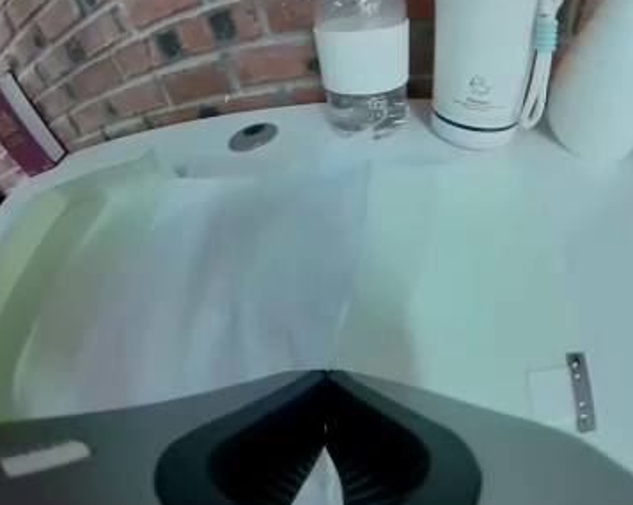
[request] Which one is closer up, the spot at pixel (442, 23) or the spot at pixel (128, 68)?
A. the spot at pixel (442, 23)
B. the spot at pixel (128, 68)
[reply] A.
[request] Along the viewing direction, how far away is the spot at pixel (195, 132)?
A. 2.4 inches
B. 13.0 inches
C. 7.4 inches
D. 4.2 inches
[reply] B.
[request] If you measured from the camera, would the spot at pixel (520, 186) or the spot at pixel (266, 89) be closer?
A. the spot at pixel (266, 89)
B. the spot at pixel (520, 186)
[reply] B.
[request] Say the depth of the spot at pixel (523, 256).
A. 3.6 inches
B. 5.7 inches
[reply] B.
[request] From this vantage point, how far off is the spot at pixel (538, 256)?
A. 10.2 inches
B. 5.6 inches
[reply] B.
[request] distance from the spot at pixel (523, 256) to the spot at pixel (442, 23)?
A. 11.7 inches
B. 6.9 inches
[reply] B.
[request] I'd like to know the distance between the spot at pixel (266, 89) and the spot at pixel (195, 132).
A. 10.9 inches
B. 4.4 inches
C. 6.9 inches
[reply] B.
